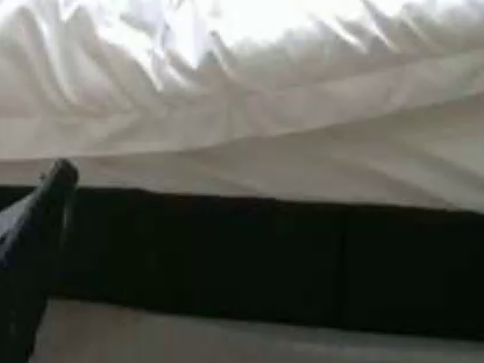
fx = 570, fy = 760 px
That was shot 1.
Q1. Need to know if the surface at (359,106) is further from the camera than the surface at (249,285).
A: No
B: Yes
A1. A

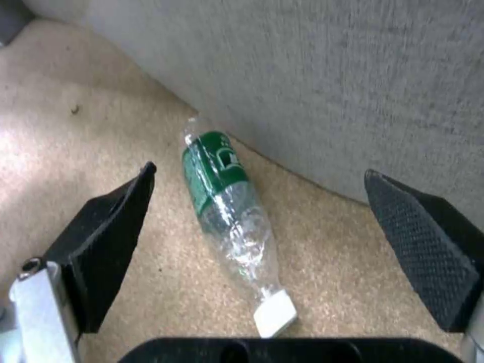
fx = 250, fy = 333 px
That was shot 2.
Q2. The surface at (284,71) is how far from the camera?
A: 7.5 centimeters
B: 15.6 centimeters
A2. B

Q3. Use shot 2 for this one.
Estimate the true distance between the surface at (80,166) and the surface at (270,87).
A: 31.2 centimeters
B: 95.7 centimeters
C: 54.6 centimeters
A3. A

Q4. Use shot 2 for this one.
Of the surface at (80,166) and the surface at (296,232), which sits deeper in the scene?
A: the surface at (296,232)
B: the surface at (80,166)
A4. B

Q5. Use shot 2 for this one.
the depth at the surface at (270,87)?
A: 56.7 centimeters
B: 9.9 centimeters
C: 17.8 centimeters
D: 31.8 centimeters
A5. C

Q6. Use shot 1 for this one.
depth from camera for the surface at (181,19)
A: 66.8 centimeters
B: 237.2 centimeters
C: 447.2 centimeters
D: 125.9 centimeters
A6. A

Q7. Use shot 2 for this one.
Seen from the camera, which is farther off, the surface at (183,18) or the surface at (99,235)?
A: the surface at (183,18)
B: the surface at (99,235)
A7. A

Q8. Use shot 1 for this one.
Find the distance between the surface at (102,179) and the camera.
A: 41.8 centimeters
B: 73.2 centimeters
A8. B

